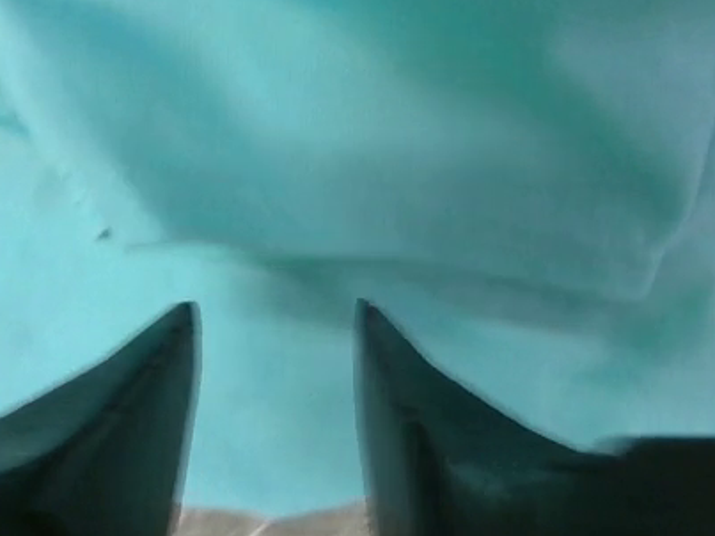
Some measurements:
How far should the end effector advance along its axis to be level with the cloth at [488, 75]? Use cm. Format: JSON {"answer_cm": 4.4}
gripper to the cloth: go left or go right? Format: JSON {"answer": "right"}
